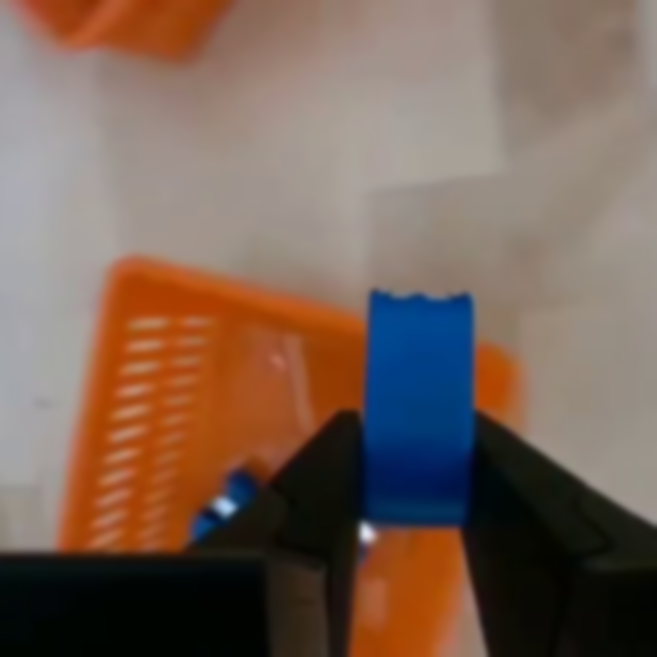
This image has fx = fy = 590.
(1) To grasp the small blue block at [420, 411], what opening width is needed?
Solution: About 0.016 m.
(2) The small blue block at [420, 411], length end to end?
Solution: About 0.035 m.
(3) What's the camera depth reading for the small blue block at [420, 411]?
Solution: About 0.088 m.
